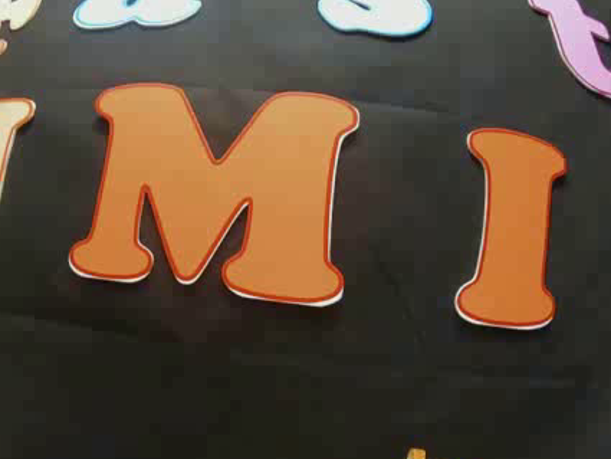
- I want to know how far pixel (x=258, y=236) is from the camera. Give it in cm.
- Maybe 53.0 cm.
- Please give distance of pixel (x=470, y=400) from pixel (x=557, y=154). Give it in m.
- They're about 0.372 m apart.
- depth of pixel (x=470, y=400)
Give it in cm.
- 49.2 cm from the camera.
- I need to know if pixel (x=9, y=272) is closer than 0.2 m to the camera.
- no
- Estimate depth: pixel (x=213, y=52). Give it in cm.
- Roughly 60.6 cm from the viewpoint.
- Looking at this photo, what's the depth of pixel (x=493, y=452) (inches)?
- I'd say 18.8 in.
